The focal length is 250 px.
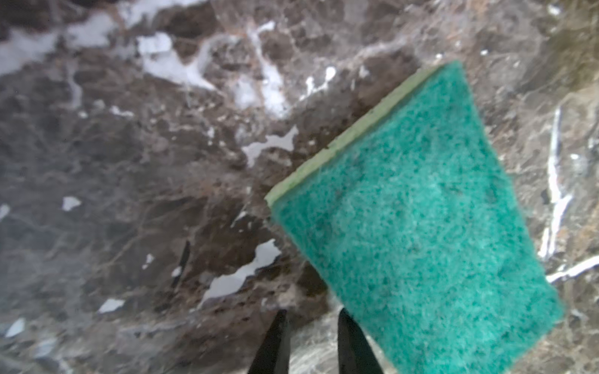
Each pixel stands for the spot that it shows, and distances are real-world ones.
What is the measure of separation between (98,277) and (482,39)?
0.156 m

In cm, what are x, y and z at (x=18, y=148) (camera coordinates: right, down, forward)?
(-7.7, -1.0, 7.3)

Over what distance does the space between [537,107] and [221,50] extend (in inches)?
5.07

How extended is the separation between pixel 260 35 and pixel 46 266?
0.303ft

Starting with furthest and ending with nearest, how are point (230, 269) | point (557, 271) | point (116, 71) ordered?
point (557, 271) > point (230, 269) > point (116, 71)

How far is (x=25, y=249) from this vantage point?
0.259ft

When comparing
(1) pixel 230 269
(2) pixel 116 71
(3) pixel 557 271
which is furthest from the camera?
(3) pixel 557 271

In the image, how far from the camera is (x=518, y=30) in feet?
0.304

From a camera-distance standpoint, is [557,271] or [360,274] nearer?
[360,274]

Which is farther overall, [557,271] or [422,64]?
[557,271]

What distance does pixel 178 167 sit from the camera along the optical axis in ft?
0.267

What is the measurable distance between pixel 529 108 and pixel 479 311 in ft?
0.268

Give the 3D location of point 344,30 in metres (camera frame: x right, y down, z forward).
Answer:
(0.015, -0.048, 0.081)

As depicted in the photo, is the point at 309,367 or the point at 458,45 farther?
the point at 309,367

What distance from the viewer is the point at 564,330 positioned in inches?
5.54

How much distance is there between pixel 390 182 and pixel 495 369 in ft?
0.305

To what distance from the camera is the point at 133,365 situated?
9.4 cm

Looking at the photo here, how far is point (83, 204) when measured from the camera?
79 mm

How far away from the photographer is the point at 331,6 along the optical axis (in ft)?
0.258

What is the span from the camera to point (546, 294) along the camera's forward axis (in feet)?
0.319

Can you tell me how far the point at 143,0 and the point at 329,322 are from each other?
0.121 meters

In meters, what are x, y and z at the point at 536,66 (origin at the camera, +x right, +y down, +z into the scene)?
(0.098, -0.047, 0.098)

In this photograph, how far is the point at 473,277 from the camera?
0.088m
